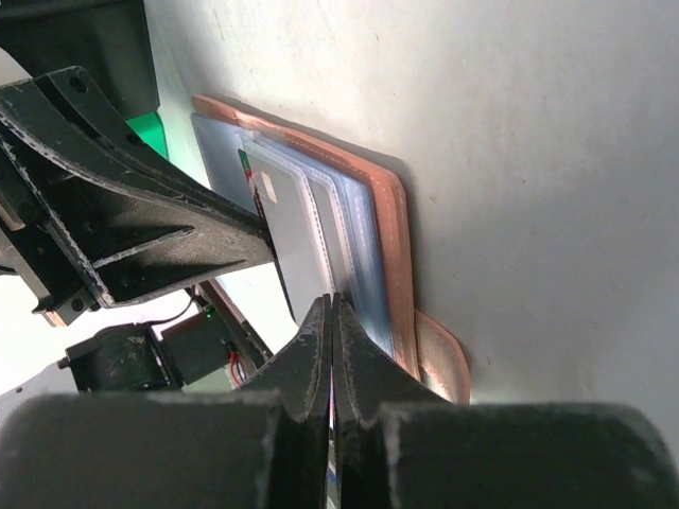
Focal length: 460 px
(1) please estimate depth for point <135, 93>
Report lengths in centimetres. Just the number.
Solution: 30.0
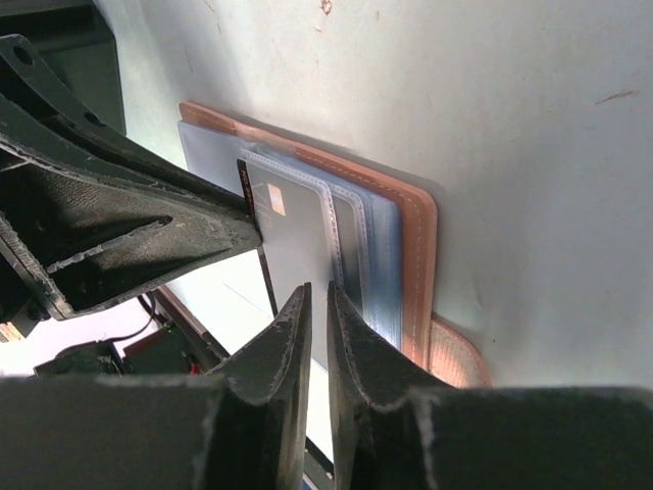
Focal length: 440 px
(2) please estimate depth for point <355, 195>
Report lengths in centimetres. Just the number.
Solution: 12.3
